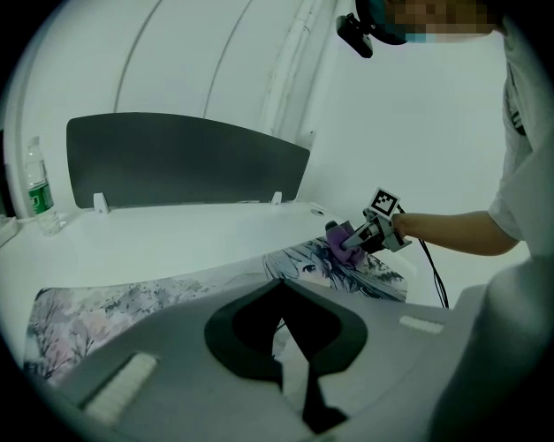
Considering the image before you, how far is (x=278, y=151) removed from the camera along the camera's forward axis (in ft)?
1.427

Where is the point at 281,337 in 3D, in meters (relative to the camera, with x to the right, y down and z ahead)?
(0.005, 0.156, 0.147)

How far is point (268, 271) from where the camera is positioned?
0.808 feet

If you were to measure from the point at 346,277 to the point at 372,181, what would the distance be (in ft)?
1.541

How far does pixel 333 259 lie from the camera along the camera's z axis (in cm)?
32.4

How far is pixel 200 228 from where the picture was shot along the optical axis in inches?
11.87

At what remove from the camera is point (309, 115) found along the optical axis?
47.8cm

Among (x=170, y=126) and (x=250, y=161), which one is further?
(x=250, y=161)

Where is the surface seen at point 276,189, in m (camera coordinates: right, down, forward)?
(-0.004, -0.128, 0.526)

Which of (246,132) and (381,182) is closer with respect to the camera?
(246,132)

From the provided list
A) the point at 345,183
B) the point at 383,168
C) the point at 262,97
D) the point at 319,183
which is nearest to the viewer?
the point at 262,97

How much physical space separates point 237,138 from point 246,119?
0.175m

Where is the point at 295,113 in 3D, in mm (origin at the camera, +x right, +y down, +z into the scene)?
(83, -496, 507)

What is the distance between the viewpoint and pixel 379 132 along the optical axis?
42.7 centimetres

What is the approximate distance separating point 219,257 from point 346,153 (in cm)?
68.2

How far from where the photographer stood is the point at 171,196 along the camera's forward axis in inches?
12.76

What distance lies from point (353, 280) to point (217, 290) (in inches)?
11.18

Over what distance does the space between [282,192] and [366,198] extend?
0.390 meters

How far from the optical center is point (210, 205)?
41.2cm

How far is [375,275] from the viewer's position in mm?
295

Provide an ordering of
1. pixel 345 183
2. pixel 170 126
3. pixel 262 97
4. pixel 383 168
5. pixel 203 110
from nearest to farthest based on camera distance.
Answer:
pixel 170 126
pixel 203 110
pixel 262 97
pixel 383 168
pixel 345 183

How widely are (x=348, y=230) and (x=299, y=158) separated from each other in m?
0.337
